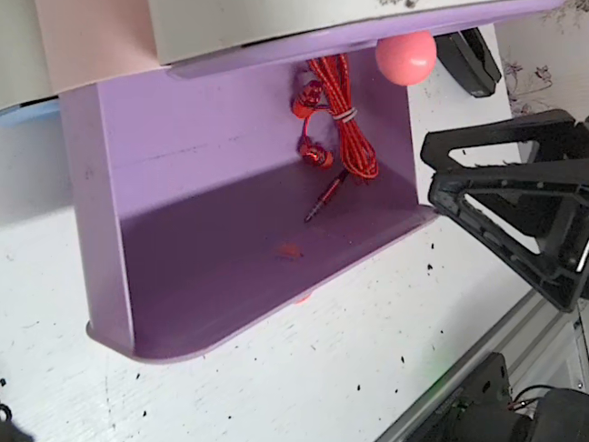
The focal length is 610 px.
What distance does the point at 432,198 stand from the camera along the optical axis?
32.2 centimetres

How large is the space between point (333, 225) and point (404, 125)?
7.2 cm

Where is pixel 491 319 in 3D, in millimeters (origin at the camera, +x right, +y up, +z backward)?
(205, -90, -660)

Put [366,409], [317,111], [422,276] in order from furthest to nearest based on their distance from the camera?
1. [422,276]
2. [366,409]
3. [317,111]

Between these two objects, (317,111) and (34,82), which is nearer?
(34,82)

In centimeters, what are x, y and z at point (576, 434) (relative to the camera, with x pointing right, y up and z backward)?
(21.0, -14.2, -48.5)

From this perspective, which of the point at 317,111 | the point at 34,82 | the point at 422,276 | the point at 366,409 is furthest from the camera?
the point at 422,276

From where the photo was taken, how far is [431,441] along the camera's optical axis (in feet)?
1.827

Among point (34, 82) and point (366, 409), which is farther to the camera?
point (366, 409)

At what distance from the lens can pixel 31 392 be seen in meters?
0.330

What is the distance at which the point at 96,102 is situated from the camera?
21.5 centimetres

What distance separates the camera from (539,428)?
20.09 inches

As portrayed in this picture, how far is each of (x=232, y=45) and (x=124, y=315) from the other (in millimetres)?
116

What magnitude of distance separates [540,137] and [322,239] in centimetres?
13.0

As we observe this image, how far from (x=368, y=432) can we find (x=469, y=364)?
0.158 metres

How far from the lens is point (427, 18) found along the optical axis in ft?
0.605

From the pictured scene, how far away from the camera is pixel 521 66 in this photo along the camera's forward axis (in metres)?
0.778

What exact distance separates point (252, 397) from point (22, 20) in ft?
0.908

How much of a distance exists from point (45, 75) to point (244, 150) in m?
0.113

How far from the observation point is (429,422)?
56.4cm

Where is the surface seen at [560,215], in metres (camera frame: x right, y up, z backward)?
(0.123, 0.004, -0.286)

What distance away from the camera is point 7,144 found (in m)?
0.315
